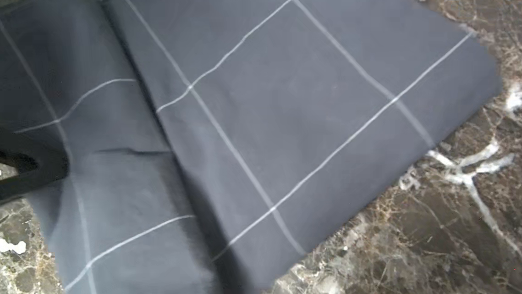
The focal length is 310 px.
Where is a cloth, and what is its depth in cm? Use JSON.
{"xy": [249, 81], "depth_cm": 19.1}
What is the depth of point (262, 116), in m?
0.18
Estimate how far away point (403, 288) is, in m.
0.16
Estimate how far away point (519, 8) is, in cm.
17.2
